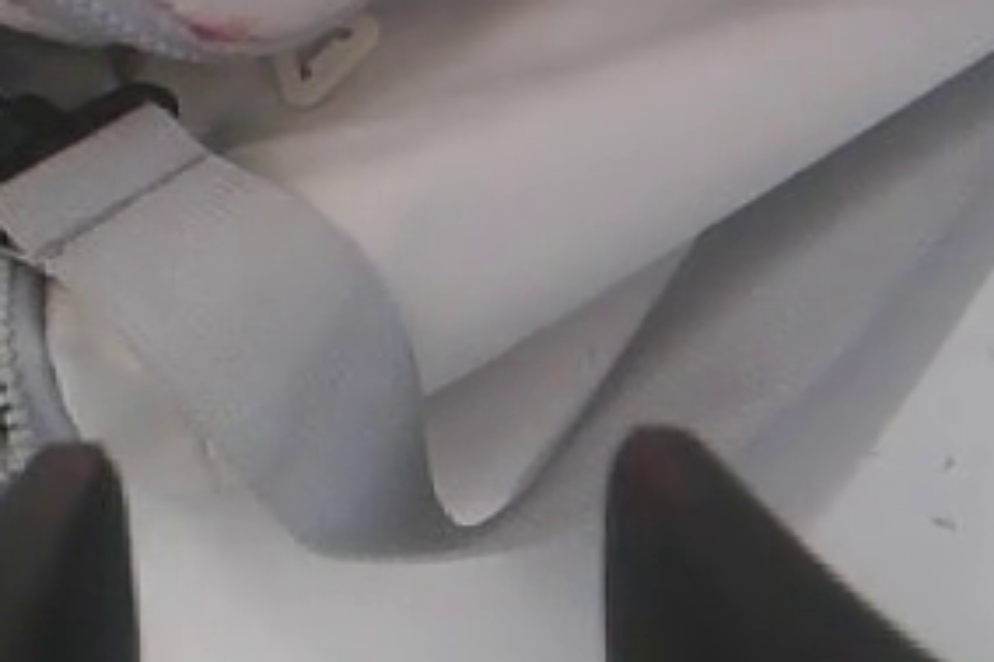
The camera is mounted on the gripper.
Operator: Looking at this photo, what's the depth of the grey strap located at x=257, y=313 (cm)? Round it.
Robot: about 26 cm
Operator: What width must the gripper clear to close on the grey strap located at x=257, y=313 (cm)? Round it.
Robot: about 4 cm
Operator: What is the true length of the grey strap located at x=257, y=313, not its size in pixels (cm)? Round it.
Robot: about 10 cm
